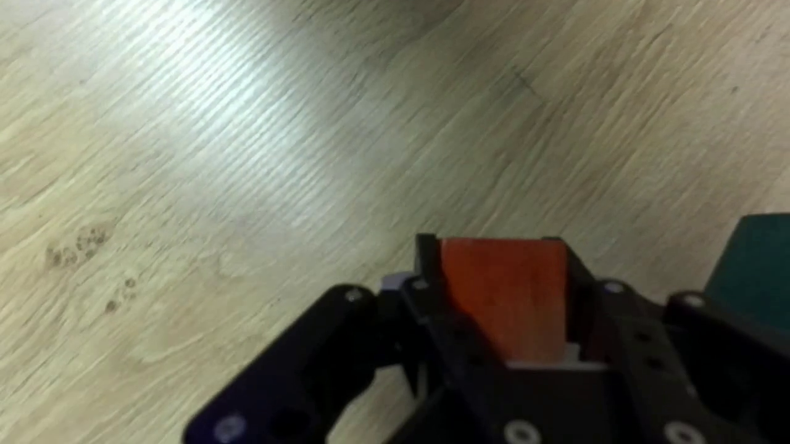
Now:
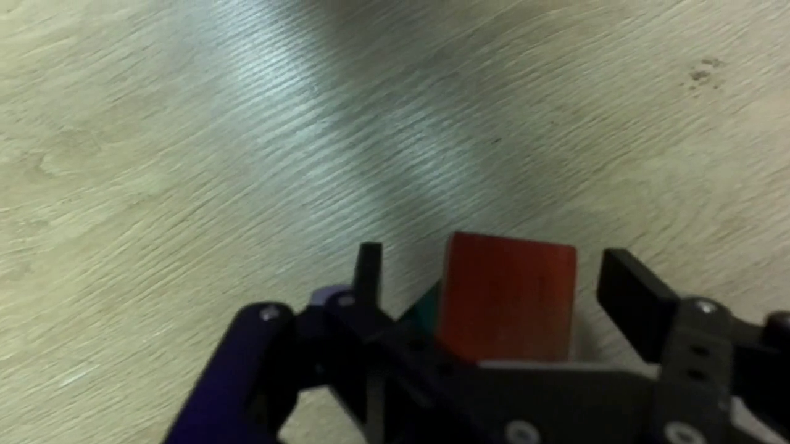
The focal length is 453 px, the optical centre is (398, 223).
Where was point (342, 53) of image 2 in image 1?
[539, 26]
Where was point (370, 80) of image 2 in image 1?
[581, 51]
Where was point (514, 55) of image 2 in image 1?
out of view
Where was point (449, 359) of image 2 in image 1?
on the gripper
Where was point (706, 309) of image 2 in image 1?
on the gripper
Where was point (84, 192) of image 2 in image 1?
[290, 277]
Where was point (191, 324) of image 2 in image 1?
hidden
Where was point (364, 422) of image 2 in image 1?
on the gripper
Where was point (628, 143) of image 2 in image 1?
out of view
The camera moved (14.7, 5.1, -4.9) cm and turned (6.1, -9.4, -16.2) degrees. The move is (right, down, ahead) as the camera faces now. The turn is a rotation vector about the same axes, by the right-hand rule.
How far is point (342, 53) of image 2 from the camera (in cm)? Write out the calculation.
Same point in image 1: (539, 26)
Lens distortion: small
Corrected for the turn = (539, 26) rotated by (-6.1, 9.4, 16.2) degrees = (664, 127)
Parallax in x = 664 - 342 = 322 px
Pixels from centre = 664 - 398 = 266 px
Depth = (focal length * move right - pixels from centre * move ahead) / parallax = (453 * 14.7 - 266 * (-4.9)) / 322 = (6659.1 - (-1303.4)) / 322 = 7962.5 / 322 = 24.7 cm
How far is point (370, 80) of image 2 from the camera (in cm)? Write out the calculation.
Same point in image 1: (581, 51)
Lens distortion: small
Corrected for the turn = (581, 51) rotated by (-6.1, 9.4, 16.2) degrees = (705, 162)
Parallax in x = 705 - 370 = 335 px
Pixels from centre = 705 - 398 = 307 px
Depth = (focal length * move right - pixels from centre * move ahead) / parallax = (453 * 14.7 - 307 * (-4.9)) / 335 = (6659.1 - (-1504.3)) / 335 = 8163.4 / 335 = 24.4 cm
